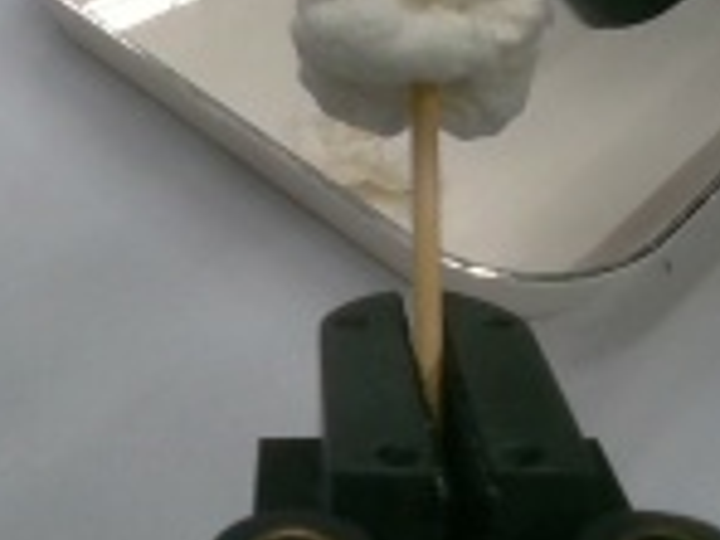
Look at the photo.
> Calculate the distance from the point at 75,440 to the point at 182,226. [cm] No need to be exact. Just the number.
5
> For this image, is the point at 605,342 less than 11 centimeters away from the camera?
Nope
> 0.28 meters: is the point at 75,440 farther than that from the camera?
Nope
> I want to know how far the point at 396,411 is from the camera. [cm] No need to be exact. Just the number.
8
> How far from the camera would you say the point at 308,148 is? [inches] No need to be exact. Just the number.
8
